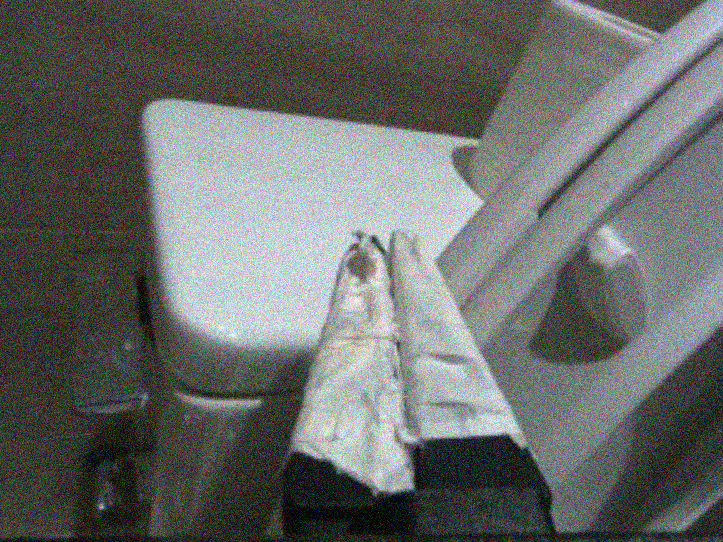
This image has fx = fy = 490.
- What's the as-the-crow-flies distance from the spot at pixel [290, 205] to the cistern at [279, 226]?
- approximately 0.7 in
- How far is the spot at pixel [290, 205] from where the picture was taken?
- approximately 8.4 in
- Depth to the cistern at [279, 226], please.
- approximately 7.8 in
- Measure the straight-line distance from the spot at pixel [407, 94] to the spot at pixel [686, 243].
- approximately 13.0 in
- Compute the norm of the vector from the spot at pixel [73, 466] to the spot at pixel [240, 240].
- approximately 24.0 in
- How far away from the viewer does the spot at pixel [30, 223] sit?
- approximately 14.9 in
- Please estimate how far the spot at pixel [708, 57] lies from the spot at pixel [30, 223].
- approximately 17.1 in
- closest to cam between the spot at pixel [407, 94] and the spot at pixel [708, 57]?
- the spot at pixel [708, 57]
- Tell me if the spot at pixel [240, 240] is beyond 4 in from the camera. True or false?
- true
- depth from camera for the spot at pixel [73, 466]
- approximately 24.3 in
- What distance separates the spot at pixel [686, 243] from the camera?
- approximately 5.1 in
